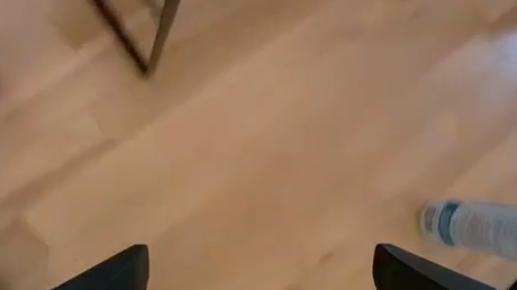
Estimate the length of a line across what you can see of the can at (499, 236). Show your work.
True size ≈ 5.3 cm
Edge pixels: (498, 254), (503, 205)
Size in the image = √((503 − 498)² + (254 − 205)²) = 49 px
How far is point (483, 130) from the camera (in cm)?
48.9
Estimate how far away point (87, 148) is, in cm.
34.8
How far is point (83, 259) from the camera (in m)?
0.35
